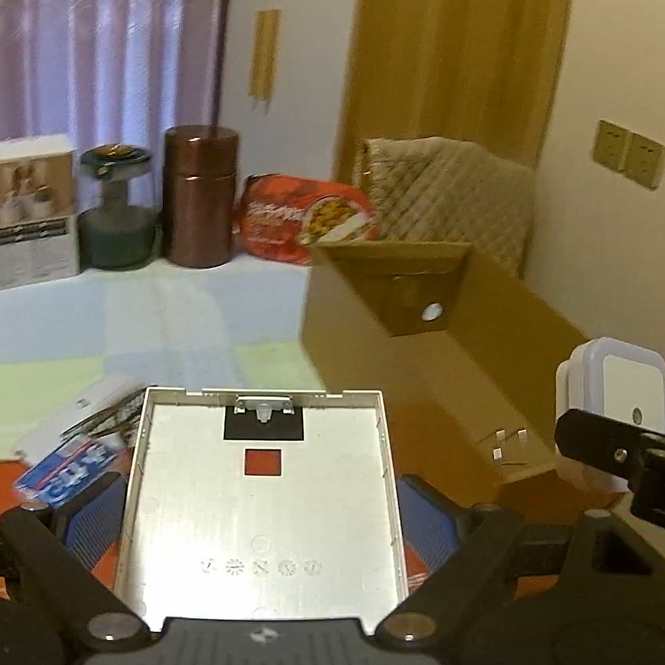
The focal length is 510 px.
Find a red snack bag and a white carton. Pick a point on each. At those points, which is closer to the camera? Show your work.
Red snack bag: at (303, 219), depth ≈ 74.2 cm
White carton: at (28, 213), depth ≈ 59.1 cm
Comparison: 59.1 < 74.2
Closer to the camera: white carton
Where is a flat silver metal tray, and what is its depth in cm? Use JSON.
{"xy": [259, 505], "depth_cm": 15.4}
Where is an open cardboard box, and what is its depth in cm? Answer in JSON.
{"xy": [451, 348], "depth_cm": 62.3}
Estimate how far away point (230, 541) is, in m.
0.146
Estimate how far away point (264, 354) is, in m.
0.579
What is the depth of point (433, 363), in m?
0.591
